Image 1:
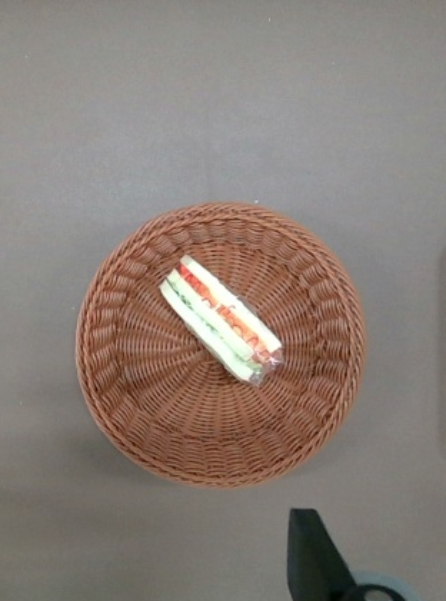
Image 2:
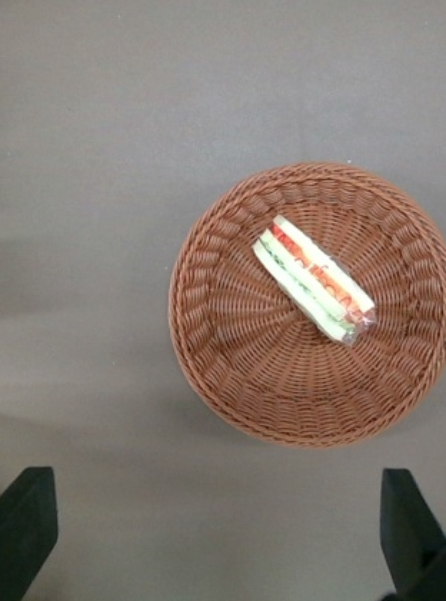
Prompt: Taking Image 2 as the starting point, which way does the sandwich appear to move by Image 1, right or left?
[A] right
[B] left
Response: [B] left

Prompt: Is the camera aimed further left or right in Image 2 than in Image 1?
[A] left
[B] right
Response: [A] left

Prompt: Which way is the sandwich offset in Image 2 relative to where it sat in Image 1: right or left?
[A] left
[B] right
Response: [B] right

